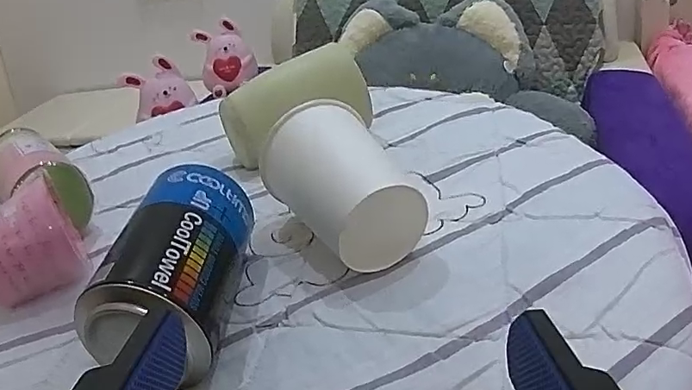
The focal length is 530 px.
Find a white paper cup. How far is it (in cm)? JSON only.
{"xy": [321, 163], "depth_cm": 27.9}
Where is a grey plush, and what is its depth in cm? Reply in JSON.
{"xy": [437, 54], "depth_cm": 94.2}
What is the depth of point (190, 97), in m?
0.852
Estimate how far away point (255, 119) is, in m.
0.387
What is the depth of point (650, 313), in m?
0.214
